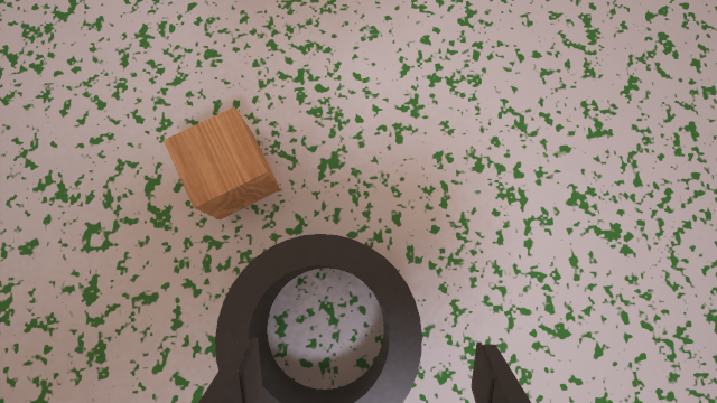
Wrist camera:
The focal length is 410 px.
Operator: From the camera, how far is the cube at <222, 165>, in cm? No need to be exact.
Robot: I'd estimate 24 cm.
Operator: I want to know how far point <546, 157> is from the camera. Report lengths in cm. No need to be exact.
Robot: It's roughly 29 cm from the lens.
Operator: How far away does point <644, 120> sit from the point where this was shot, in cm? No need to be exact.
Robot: 30 cm, roughly.
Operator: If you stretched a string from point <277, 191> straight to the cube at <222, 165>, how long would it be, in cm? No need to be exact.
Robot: Estimated: 5 cm.
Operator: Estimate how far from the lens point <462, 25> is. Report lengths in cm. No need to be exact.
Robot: About 31 cm.
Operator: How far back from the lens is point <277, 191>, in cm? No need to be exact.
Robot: Looks like 28 cm.
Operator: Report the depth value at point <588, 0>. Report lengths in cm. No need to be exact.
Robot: That's 31 cm.
